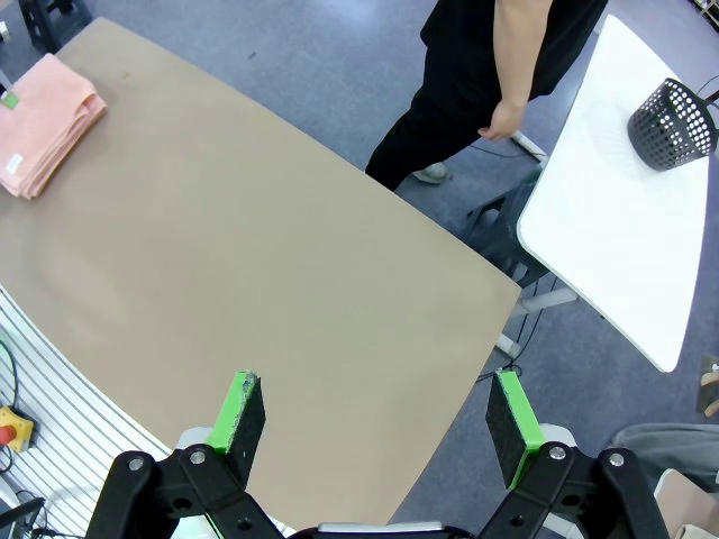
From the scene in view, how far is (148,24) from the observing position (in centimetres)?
169.9

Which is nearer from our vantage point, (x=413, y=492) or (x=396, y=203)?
(x=396, y=203)

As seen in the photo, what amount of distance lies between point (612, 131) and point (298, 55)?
1.500 meters

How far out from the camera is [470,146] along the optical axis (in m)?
1.872

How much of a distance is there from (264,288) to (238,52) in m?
1.625

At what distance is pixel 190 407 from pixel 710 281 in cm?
305.9

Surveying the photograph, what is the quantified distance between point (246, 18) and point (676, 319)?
2.290 meters

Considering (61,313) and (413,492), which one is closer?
(61,313)

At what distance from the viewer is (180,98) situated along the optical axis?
711 millimetres

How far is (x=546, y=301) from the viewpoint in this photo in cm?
114.8

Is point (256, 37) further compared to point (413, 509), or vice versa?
point (256, 37)

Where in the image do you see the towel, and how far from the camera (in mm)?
(43,110), 575 mm

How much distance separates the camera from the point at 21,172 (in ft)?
1.809

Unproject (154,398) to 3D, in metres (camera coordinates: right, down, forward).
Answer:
(-0.341, 0.201, 0.592)

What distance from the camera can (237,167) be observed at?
70.3 cm

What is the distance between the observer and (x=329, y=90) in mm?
1777

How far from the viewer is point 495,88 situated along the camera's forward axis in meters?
0.766

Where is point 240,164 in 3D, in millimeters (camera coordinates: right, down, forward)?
(-220, -206, 705)
